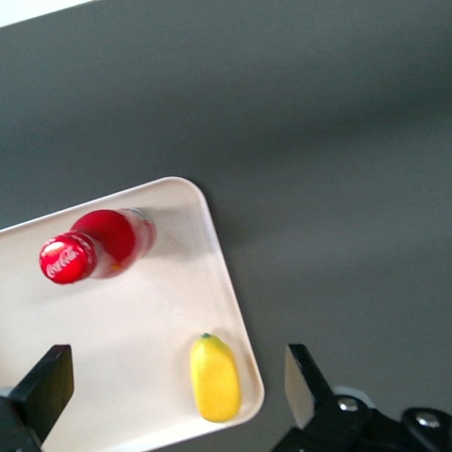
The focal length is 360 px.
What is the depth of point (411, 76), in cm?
36.4
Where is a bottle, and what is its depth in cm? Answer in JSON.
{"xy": [106, 240], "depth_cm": 23.9}
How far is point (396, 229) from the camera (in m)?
0.37
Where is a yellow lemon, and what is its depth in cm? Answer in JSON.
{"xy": [216, 381], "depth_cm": 33.6}
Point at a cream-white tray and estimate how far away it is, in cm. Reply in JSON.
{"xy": [132, 325], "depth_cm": 37.5}
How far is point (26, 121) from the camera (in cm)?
36.4
